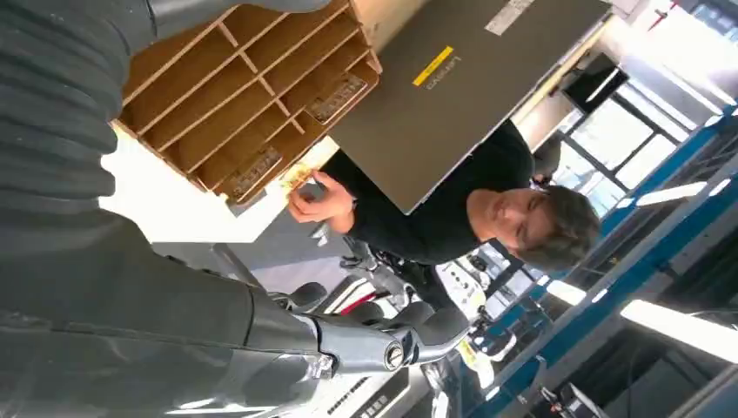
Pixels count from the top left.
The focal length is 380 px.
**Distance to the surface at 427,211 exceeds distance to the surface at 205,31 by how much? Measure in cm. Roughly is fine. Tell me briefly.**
Close to 76 cm.

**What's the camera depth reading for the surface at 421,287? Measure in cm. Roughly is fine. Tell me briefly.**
I'd estimate 235 cm.

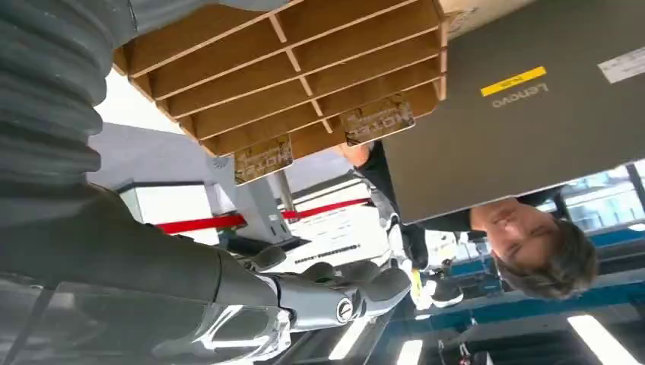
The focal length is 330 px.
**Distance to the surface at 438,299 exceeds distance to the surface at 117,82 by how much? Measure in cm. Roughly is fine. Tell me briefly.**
Close to 206 cm.

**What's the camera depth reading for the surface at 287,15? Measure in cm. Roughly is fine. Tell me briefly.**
I'd estimate 21 cm.

